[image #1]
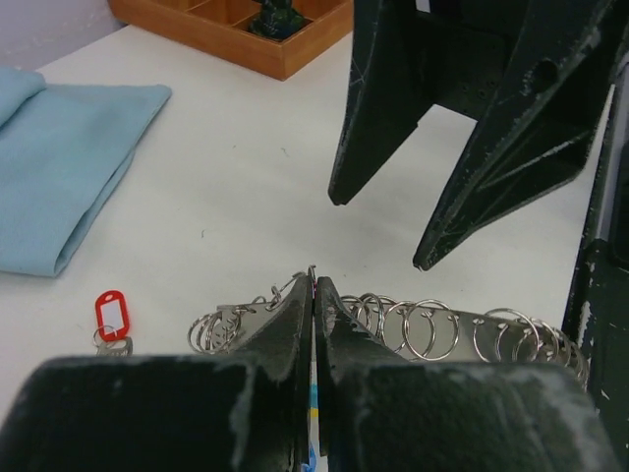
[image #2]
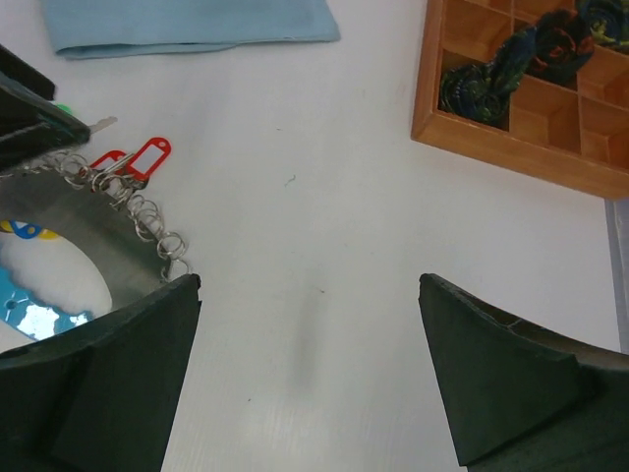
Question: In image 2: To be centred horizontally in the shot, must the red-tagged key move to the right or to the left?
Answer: Right.

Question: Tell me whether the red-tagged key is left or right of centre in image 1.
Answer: Left.

